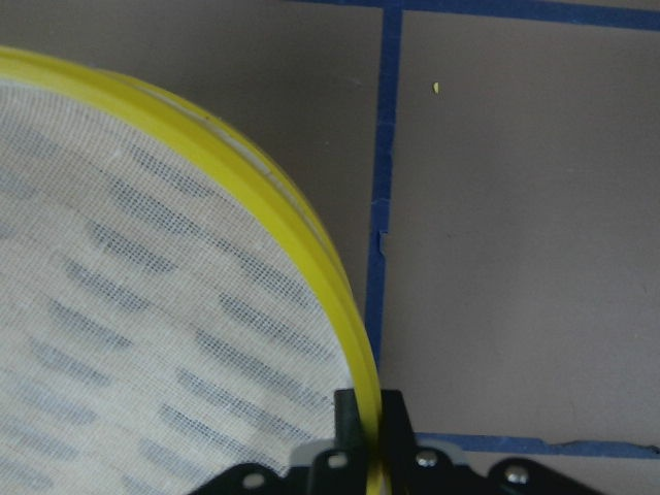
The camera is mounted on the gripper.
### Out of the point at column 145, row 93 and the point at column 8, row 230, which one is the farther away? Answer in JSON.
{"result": "point at column 8, row 230"}

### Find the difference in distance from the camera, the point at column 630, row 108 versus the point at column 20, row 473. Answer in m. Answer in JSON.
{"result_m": 0.101}

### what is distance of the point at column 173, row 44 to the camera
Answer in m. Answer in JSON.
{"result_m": 0.274}

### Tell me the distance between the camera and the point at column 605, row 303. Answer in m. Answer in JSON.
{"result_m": 0.294}

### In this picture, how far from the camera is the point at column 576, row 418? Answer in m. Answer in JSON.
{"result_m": 0.305}

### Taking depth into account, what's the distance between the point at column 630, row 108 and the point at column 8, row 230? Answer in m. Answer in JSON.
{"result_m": 0.312}

